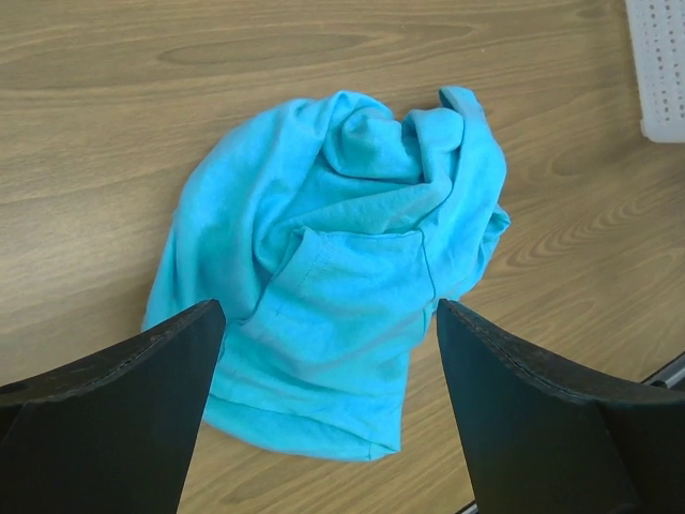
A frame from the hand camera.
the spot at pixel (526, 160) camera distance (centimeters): 39.1
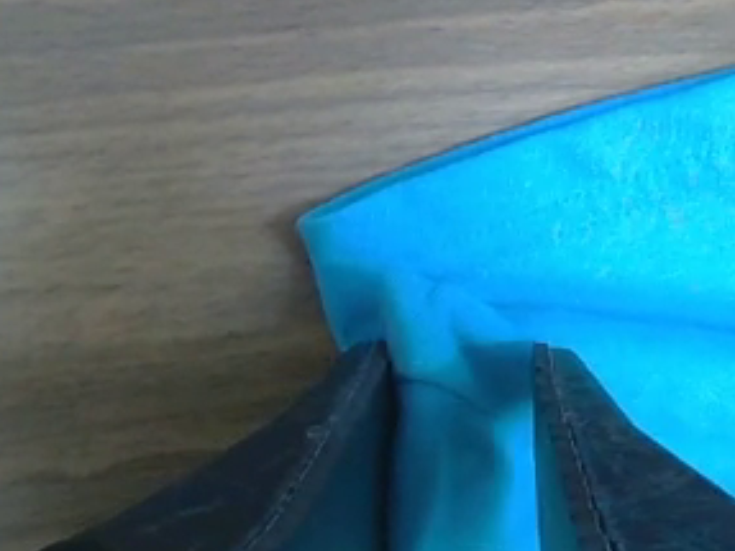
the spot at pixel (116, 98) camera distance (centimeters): 15.1
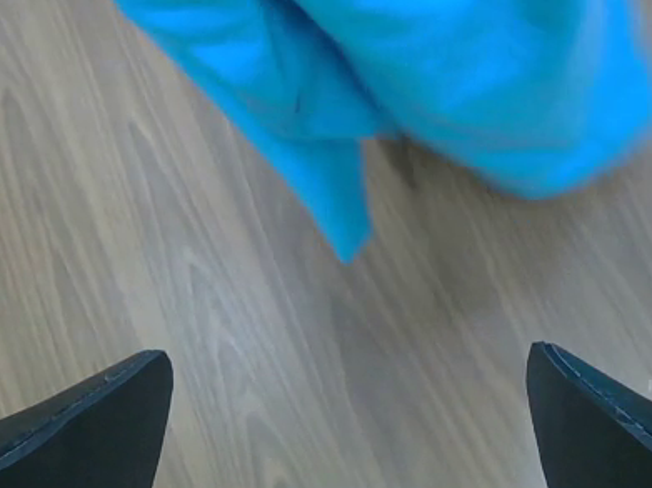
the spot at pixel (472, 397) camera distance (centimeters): 32.1
